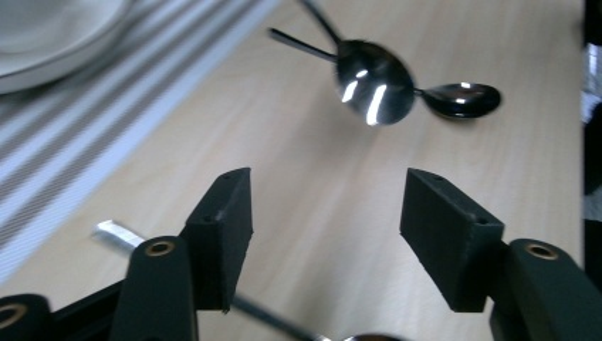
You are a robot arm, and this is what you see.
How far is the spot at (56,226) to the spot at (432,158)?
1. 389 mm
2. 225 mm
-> 2
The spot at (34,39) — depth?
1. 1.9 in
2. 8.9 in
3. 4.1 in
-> 2
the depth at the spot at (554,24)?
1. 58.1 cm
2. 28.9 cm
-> 2
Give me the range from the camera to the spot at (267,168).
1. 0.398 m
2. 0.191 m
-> 2
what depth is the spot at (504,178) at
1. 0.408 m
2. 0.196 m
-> 2
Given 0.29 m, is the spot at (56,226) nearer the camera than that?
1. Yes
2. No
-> 1
